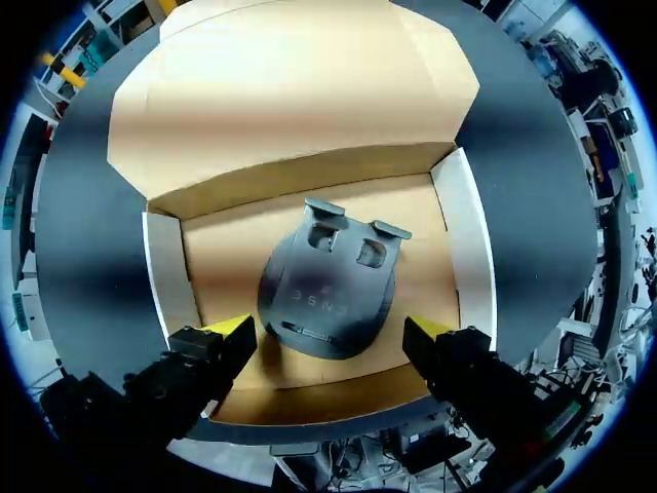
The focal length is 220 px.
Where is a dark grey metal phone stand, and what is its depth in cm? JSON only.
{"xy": [326, 285], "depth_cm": 11.2}
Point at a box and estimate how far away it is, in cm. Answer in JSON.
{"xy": [263, 107], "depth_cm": 8.8}
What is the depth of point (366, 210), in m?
0.135
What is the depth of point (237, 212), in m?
0.131
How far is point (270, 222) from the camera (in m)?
0.131
